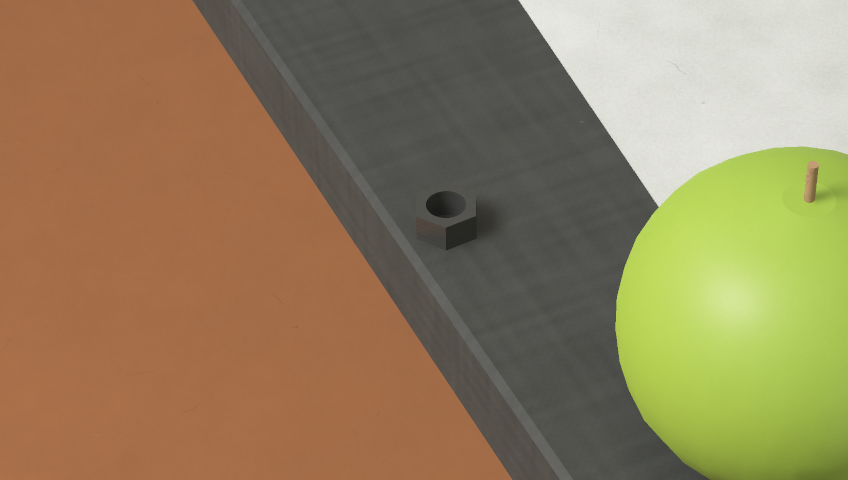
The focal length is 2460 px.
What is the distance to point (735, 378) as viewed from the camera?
1.772 feet

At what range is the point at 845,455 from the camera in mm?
546

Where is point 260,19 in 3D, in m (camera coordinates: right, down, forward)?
(-0.049, -0.066, 0.731)

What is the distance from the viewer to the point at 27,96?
2082 mm

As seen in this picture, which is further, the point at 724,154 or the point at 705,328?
the point at 724,154

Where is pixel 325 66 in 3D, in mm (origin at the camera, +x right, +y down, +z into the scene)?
(-29, -50, 714)

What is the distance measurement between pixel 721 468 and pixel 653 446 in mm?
44

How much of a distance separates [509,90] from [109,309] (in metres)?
1.216

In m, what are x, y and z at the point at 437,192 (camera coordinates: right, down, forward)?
(0.004, -0.013, 0.659)

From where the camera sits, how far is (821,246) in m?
0.540

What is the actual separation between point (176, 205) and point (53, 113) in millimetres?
164

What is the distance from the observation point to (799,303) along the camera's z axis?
1.756 ft

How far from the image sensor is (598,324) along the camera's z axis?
2.076ft

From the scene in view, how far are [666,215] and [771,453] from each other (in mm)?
60

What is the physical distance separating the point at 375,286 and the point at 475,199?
124.5 centimetres

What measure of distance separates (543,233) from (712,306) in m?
0.122

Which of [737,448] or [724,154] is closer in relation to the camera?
[737,448]

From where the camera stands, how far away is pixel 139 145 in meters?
2.031

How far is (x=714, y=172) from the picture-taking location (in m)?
0.568

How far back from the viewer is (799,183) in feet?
1.816

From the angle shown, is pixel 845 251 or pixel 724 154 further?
pixel 724 154
